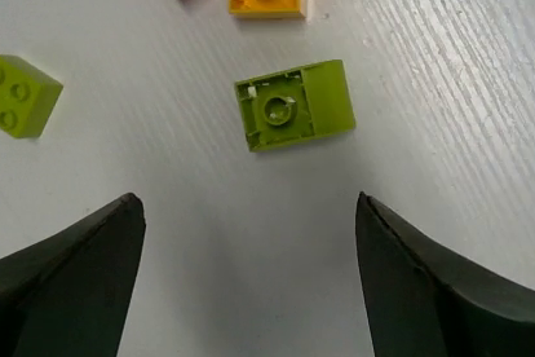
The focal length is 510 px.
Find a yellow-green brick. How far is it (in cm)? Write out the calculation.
Location: (16, 96)
Endpoints: (0, 126), (30, 65)
Size in pixels = sqrt((30 - 0)^2 + (126 - 65)^2) = 68 px
True size: about 3.4 cm
Distance from the camera = focal length * true size / size in pixels = 510 * 3.4 / 68 = 25.5 cm
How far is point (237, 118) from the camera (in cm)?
24.9
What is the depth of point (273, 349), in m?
0.258
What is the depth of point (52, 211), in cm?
27.5
